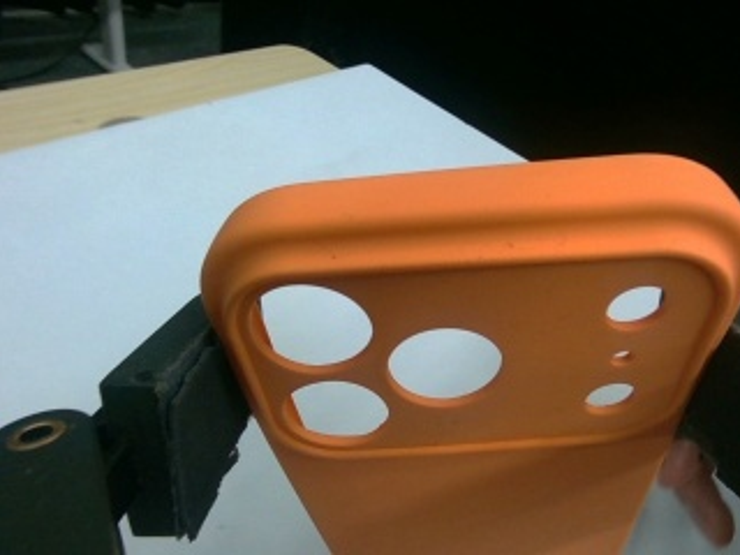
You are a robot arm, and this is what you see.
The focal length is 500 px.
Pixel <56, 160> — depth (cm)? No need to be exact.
31
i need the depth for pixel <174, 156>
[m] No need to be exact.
0.33
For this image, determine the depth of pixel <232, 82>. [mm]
457
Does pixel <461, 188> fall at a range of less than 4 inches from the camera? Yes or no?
yes
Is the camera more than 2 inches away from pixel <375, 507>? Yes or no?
yes
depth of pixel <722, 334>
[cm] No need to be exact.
7
